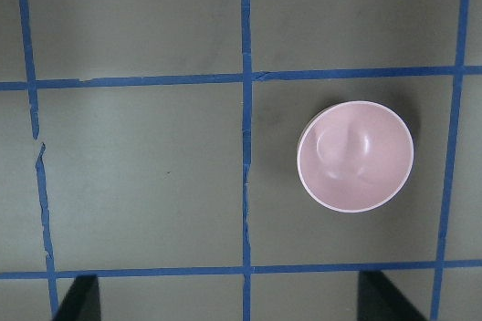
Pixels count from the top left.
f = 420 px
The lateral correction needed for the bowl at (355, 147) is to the right.
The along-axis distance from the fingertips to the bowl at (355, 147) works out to 33.3 cm.
